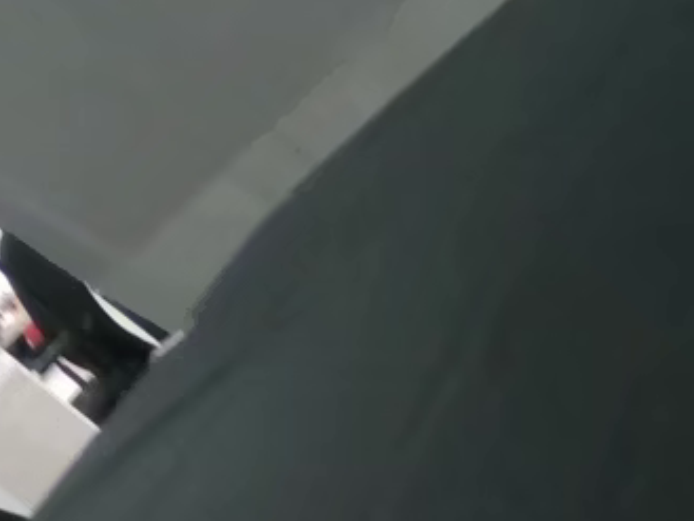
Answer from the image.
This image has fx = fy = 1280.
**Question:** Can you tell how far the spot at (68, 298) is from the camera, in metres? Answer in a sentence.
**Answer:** Along the camera's viewing axis, the spot at (68, 298) is 3.355 m out.

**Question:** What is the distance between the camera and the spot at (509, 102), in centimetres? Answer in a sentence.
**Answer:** From where the picture was taken, the spot at (509, 102) is about 57.2 cm away.

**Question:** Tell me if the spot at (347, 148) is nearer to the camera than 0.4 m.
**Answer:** No.

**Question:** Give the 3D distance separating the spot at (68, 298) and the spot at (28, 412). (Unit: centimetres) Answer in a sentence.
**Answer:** The spot at (68, 298) and the spot at (28, 412) sit about 74.6 cm from each other.

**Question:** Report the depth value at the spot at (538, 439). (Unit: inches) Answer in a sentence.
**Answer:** The spot at (538, 439) appears at a camera distance of 10.6 in.

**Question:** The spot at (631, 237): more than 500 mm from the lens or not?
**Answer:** No.

